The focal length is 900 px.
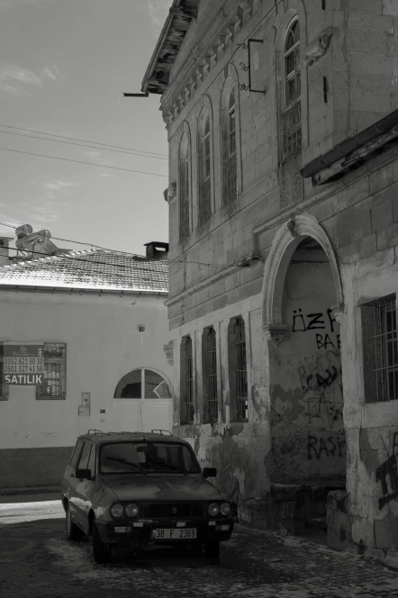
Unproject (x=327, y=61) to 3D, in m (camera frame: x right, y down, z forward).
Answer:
(1.87, -3.45, 13.03)

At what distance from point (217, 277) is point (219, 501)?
23.8 feet

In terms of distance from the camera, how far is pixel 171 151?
22.1 m

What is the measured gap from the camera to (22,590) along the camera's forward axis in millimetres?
9571

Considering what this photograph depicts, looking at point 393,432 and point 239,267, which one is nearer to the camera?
point 393,432

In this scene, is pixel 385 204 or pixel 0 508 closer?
pixel 385 204

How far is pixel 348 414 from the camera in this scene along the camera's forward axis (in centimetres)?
1203

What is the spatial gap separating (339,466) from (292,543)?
2.26 metres

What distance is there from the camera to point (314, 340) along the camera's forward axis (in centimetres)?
1511

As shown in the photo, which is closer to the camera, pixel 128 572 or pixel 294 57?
pixel 128 572

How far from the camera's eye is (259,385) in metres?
15.5

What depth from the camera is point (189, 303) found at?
2015 cm

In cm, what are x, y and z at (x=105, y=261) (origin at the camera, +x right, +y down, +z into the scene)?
(-351, -141, 3385)

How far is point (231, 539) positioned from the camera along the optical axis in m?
13.6

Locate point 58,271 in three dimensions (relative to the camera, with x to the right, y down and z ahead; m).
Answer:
(-4.91, -0.96, 31.26)

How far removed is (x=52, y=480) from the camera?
27794mm

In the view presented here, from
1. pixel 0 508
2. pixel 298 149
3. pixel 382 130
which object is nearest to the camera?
pixel 382 130

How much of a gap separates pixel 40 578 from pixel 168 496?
5.95ft

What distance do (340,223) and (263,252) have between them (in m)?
3.37

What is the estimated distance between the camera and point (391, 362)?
1146cm

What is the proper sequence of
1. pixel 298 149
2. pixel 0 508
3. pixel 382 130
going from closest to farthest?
pixel 382 130
pixel 298 149
pixel 0 508

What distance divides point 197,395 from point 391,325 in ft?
27.9

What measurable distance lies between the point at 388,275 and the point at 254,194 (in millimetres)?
5428
